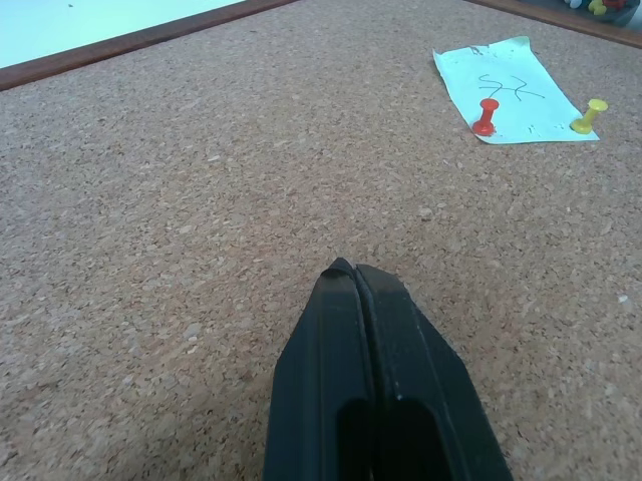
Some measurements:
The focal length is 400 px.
How far is point (251, 150) located from the red pushpin at pixel (487, 114), in cm? Format: JSON
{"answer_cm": 9.2}
Distance of point (98, 331) relative to the yellow pushpin at pixel (591, 114), in cm? Format: JSON
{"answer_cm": 18.8}
Along the viewing direction, how far away is the yellow pushpin at pixel (591, 114), in cm? Format: JSON
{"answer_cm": 15.6}
Q: distance between point (279, 86) and point (477, 77), in cm? Format: JSON
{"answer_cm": 9.7}
Tell me how far into the scene the red pushpin at pixel (487, 114) sits, measured from the camera. Use cm. Format: JSON
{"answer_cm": 15.3}
How far do you reckon point (381, 188) is from point (625, 412), in cm? Format: JSON
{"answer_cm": 8.8}
Could you check if point (625, 412) is closer to the camera than 16 cm? Format: JSON
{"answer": true}
